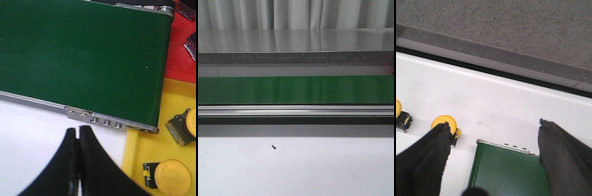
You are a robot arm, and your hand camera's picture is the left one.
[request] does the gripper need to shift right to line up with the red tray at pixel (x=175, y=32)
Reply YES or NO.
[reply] YES.
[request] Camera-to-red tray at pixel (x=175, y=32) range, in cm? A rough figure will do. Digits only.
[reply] 39
